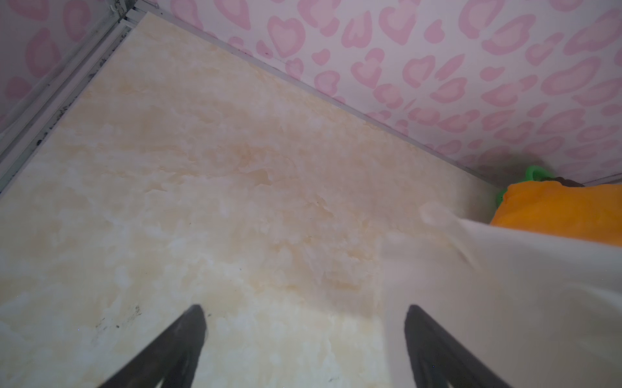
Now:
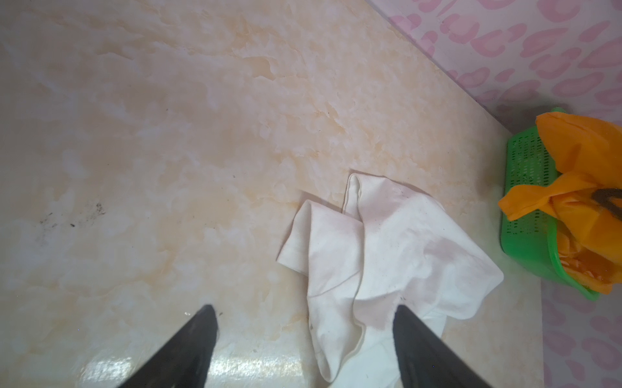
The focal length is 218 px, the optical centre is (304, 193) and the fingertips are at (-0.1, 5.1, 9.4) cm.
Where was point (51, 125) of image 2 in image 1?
[111, 249]
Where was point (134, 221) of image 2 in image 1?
[161, 318]
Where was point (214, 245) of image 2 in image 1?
[224, 333]
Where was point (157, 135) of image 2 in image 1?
[182, 245]
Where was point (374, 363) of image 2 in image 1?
out of view
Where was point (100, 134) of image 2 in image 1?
[142, 250]
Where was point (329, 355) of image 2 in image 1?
out of view
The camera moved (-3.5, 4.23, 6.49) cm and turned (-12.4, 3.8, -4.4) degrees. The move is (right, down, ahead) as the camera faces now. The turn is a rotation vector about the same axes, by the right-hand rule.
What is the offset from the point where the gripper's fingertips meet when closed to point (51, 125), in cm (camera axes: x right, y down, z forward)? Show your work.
Same point in image 1: (111, 249)
Lens distortion: small, but non-square pixels can throw off triangulation
Depth ≈ 18.4 cm
Right of the camera ≈ -21.4 cm
Down from the camera ≈ -5.4 cm
Offset = (right, down, depth) − fingertips = (-21.4, -5.4, 18.4) − (-0.1, 5.1, 9.4) = (-21.3, -10.5, 9.0) cm
Is that point where the fingertips would close? no
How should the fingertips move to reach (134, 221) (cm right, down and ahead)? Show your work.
Same point in image 1: (161, 318)
Lens distortion: small, but non-square pixels can throw off triangulation
Depth ≈ 20.2 cm
Right of the camera ≈ -15.7 cm
Down from the camera ≈ 2.4 cm
Offset = (right, down, depth) − fingertips = (-15.7, 2.4, 20.2) − (-0.1, 5.1, 9.4) = (-15.6, -2.7, 10.8) cm
Is that point where the fingertips would close? no
